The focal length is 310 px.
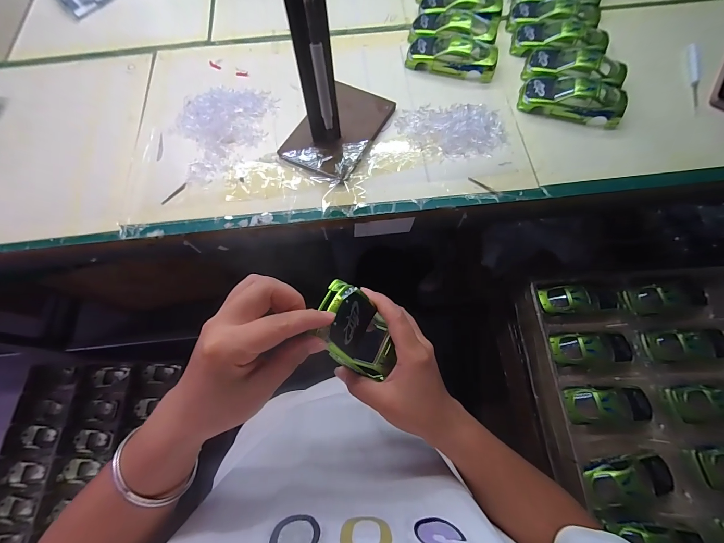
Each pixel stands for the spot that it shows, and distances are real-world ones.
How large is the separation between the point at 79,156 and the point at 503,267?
913mm

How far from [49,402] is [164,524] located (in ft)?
3.216

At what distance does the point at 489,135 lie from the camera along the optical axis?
40.5 centimetres

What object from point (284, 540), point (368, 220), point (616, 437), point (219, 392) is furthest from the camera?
point (616, 437)

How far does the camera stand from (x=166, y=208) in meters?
0.386

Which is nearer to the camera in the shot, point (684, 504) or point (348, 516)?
point (348, 516)

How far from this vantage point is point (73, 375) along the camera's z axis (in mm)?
863

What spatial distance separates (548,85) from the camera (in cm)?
41.9

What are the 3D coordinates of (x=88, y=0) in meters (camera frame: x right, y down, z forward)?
(-0.465, -0.461, 0.523)

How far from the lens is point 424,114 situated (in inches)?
16.68

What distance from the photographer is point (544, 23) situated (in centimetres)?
45.8

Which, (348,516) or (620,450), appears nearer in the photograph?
(348,516)

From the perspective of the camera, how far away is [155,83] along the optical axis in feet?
1.523

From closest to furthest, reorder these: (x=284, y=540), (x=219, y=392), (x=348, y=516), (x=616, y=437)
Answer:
(x=219, y=392) → (x=284, y=540) → (x=348, y=516) → (x=616, y=437)

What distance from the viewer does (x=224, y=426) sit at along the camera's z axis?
194mm

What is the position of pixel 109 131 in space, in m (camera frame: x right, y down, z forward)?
(-0.354, -0.196, 0.431)

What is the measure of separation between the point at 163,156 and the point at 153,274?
0.618 metres

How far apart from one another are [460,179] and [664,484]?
0.491 meters

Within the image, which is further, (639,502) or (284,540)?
(639,502)

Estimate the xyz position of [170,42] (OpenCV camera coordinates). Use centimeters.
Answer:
(-30.7, -36.6, 49.2)

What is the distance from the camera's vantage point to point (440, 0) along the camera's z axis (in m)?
0.481

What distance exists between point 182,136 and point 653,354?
757 mm

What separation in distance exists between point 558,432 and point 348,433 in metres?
0.302
